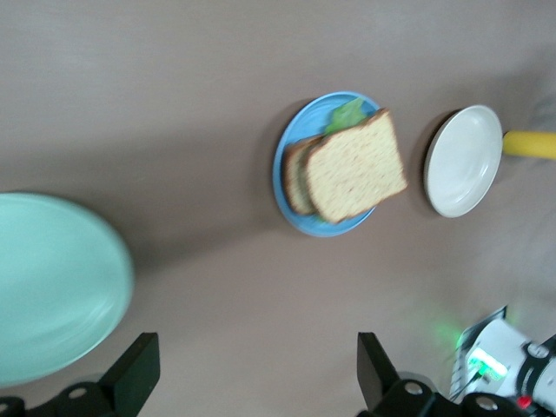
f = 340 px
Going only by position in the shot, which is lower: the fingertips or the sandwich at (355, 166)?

The fingertips.

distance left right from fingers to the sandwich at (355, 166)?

0.107 metres right.

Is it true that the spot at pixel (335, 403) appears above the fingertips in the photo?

No.

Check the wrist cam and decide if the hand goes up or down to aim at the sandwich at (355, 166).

Up.

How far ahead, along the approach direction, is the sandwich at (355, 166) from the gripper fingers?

About 0.281 metres.

